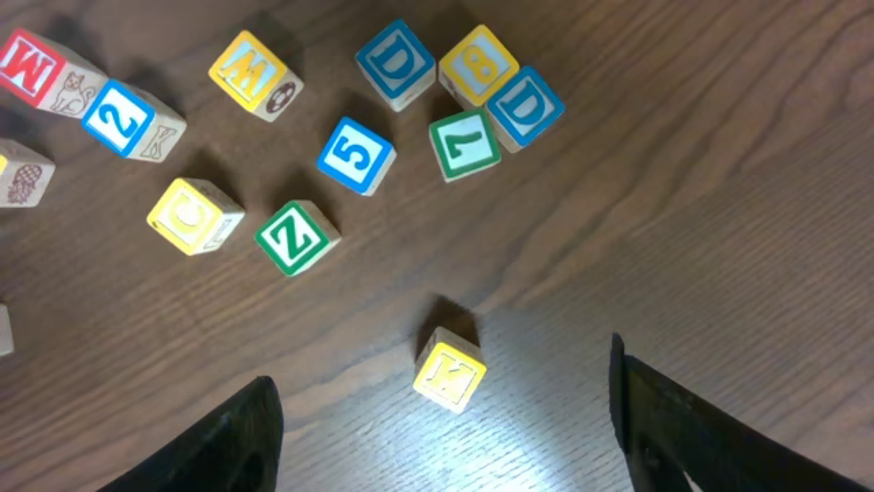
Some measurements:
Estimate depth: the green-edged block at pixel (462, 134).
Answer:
approximately 22.7 cm
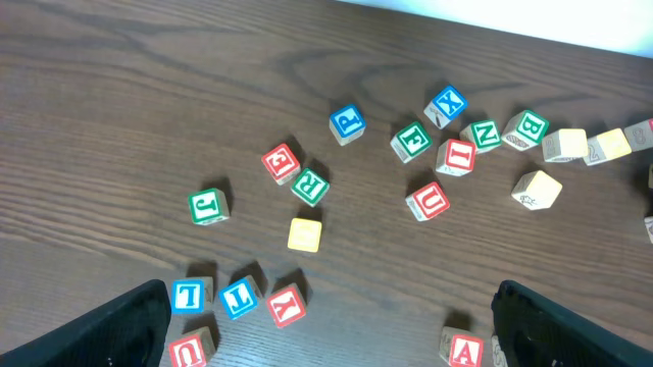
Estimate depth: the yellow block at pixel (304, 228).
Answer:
approximately 33.2 cm
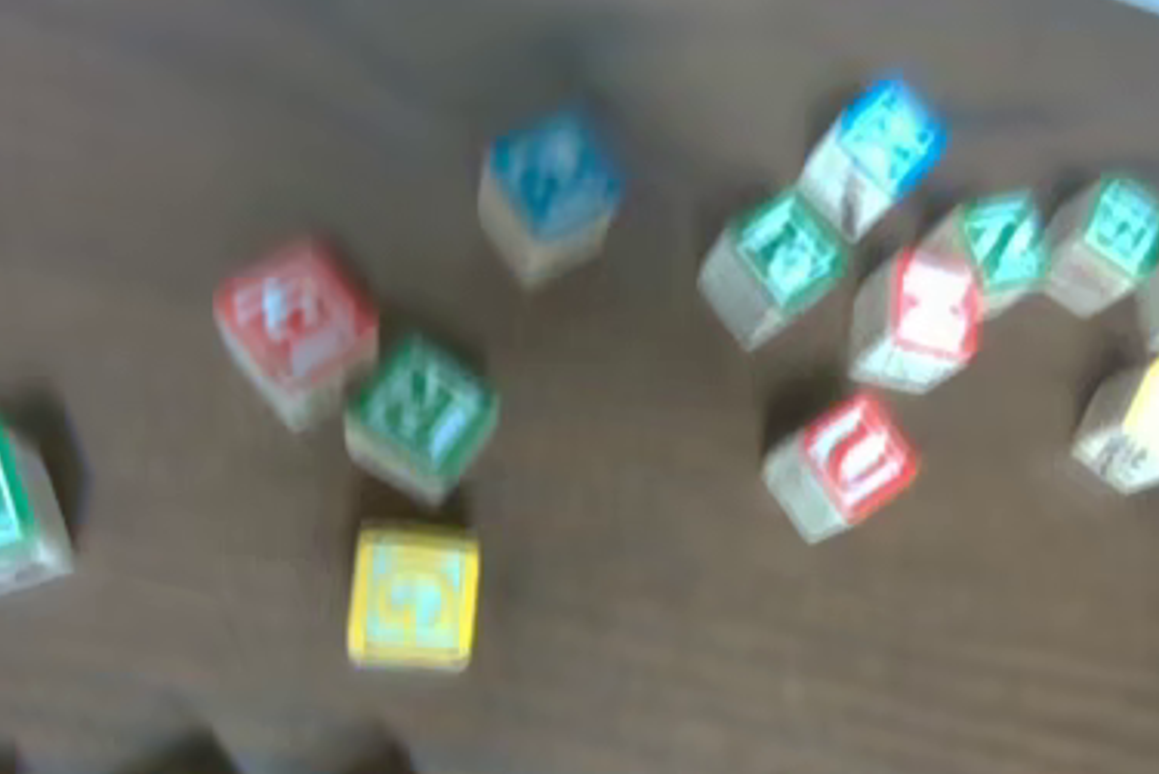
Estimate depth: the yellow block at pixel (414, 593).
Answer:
approximately 25.3 cm
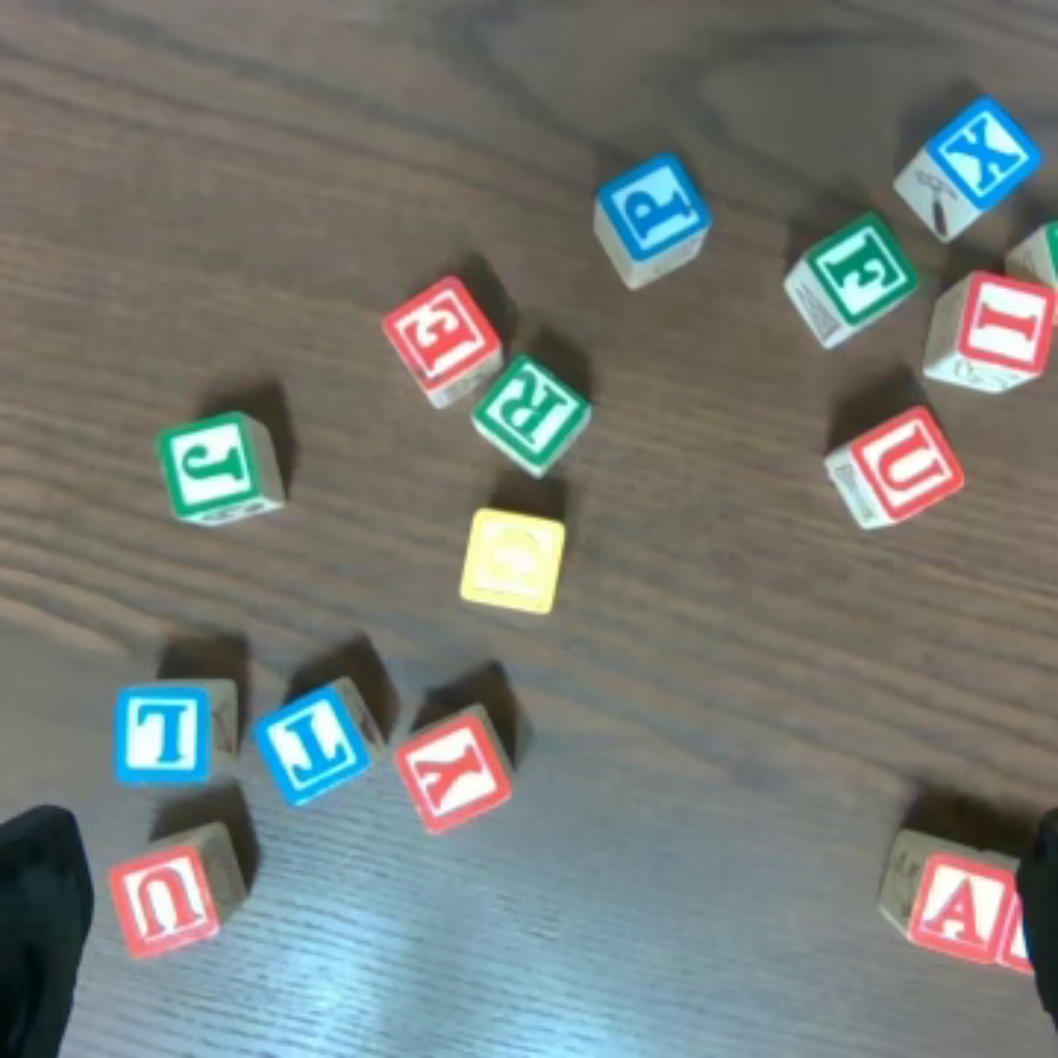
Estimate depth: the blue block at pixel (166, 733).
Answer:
approximately 30.9 cm
